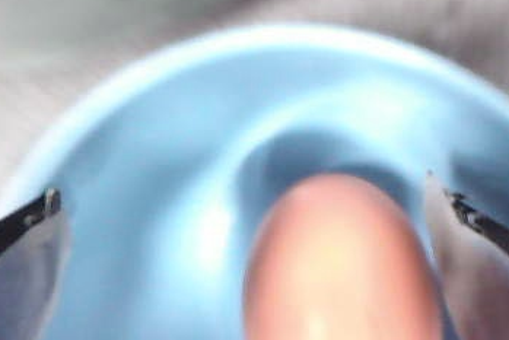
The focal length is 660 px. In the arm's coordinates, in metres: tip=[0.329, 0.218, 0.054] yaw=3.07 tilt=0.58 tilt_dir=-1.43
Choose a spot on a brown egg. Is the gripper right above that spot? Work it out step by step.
Brown egg: pixel (346, 294)
Going straight down, the gripper lands at: (261, 209)
Error right in the image: about 0.019 m
Error up in the image: about -0.017 m
Image right, in the arm's axes = (cos(yaw), sin(yaw)) = (cos(3.07), sin(3.07)) = (-0.997, 0.072)
Image up, in the arm's axes = (-sin(yaw), cos(yaw)) = (-0.072, -0.997)
Move = error right * image right + error up * image up = 0.019 * (-0.997, 0.072) + (-0.017) * (-0.072, -0.997) = (-0.018, 0.018) m
Target = tip + move = (0.329, 0.218) + (-0.018, 0.018) = (0.311, 0.236) m
Distance to move = sqrt((-0.018)^2 + 0.018^2) = 0.025 m
Lined up (within 0.02 m)? 0.025 >= 0.02, so no
